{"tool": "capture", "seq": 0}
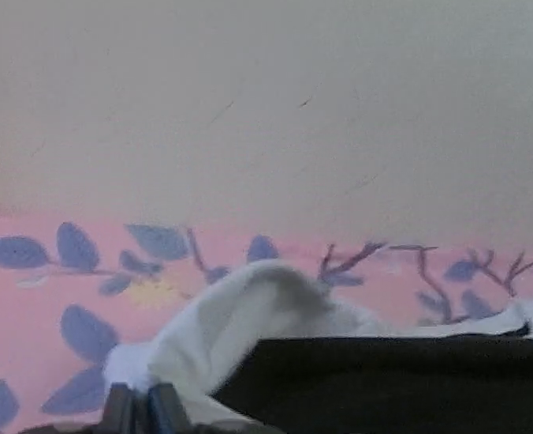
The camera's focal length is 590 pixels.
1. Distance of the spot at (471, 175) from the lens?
359 mm.
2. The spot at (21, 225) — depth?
319 mm.
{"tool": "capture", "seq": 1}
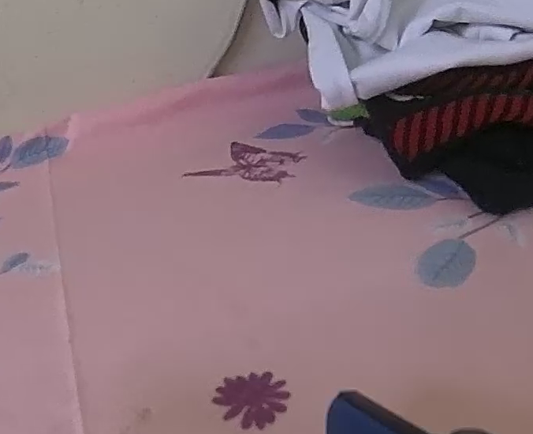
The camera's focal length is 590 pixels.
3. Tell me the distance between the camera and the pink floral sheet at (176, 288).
252 mm.
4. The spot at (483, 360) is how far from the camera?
202 mm.
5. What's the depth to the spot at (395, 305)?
233 mm.
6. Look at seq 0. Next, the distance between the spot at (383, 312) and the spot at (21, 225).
213 mm.
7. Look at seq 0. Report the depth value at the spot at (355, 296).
331 mm.
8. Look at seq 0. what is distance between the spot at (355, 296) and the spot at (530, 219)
149 mm.
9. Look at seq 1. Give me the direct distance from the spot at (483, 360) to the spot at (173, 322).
122 mm.
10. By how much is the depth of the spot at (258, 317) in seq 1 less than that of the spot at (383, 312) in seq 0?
90 mm.
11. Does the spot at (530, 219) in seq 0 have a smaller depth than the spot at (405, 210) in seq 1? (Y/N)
N.
